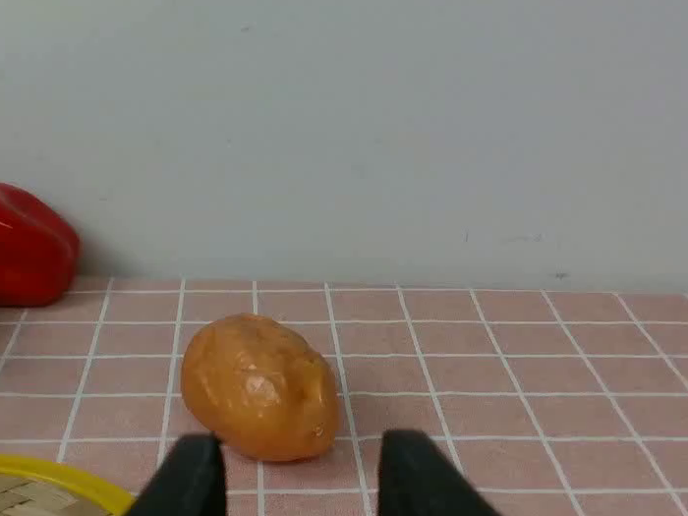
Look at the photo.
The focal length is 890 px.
1. From where this photo was taken, how far away is the point at (213, 204)?
Estimated at 593 mm.
2. Where along the depth axis is the point at (633, 100), counting from the camera?
Maybe 582 mm.
3. Of the point at (418, 295) and the point at (171, 478), which lies nearer to the camera?
The point at (171, 478) is nearer the lens.
4. Camera-to-point at (152, 506) range?
The point at (152, 506) sits about 92 mm away.
5. does the point at (400, 280) sit further than 400 mm away from the lens
Answer yes or no.
yes
6. Give an estimate of the distance between the point at (400, 280) and the point at (171, 478).
Best guess: 532 mm.
7. Could you work out the distance between the point at (213, 204) and the point at (404, 407)?
Around 200 mm, point to point.
8. Distance of the point at (418, 295) relative to the point at (152, 506)?
Approximately 518 mm.
